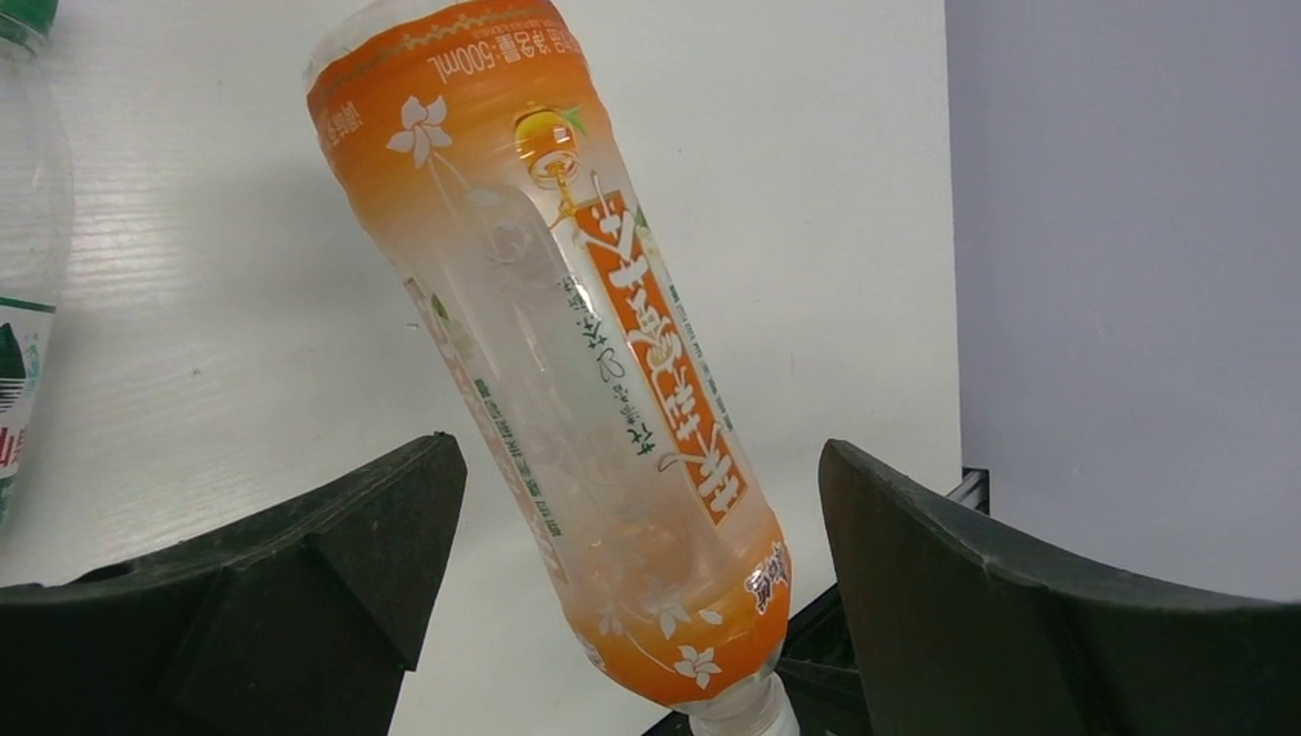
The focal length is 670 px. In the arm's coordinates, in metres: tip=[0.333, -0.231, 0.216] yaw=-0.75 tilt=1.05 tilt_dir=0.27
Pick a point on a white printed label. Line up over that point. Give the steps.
White printed label: at (25, 318)
Spot straight below the gripper: (622, 445)
Gap right in the image ≈ -0.105 m
Gap up in the image ≈ 0.031 m
Image right, in the arm's axes = (cos(yaw), sin(yaw)) = (cos(-0.75), sin(-0.75)) = (0.732, -0.682)
Image up, in the arm's axes = (-sin(yaw), cos(yaw)) = (0.682, 0.732)
Move = gap right × image right + gap up × image up = -0.105 × (0.732, -0.682) + 0.031 × (0.682, 0.732) = (-0.056, 0.094) m
New position = tip + move = (0.333, -0.231) + (-0.056, 0.094) = (0.277, -0.137) m
Length of the move = √((-0.056)² + 0.094²) = 0.109 m
Lined up before the move (within 0.02 m)? 0.109 ≥ 0.02, so no
